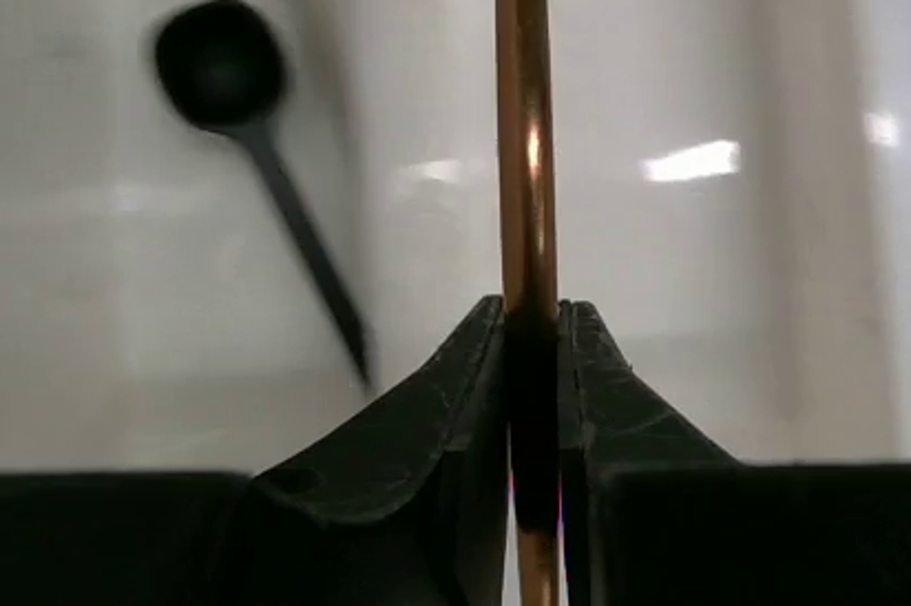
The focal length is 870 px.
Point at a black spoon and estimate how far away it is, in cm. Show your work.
Location: (220, 65)
Opposite edges: (190, 7), (366, 359)
Apparent size = √((366 - 190)² + (359 - 7)²) = 394 px
True size ≈ 14.2 cm
Distance from the camera = focal length × true size / apparent size = 870 × 14.2 / 394 = 31.4 cm
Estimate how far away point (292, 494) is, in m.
0.07
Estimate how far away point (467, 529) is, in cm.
7.7
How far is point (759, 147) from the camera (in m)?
0.32
